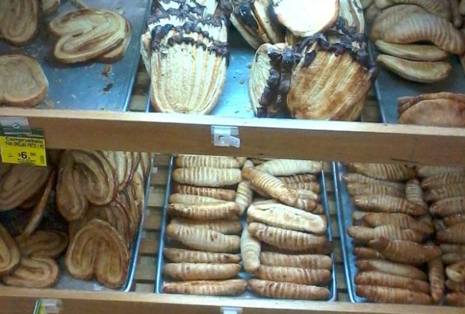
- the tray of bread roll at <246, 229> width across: 0.43 m
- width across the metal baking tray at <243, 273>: 0.43 m
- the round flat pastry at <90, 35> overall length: 0.21 m
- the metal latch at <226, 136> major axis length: 0.06 m
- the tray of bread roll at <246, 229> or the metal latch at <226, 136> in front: the metal latch
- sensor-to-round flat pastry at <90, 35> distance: 2.67 m
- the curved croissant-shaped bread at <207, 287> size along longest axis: 0.21 m
